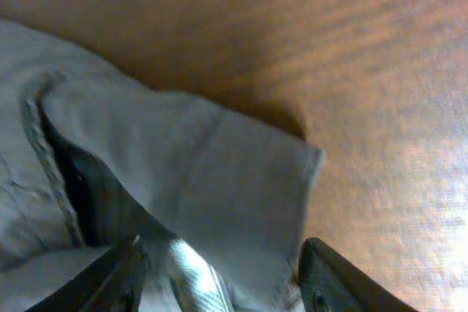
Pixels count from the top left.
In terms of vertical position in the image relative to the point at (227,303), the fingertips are further up.
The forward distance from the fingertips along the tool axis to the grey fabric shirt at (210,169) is 27 mm.
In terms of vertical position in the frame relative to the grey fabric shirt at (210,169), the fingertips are further down.
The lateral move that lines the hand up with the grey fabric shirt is 4 mm left.
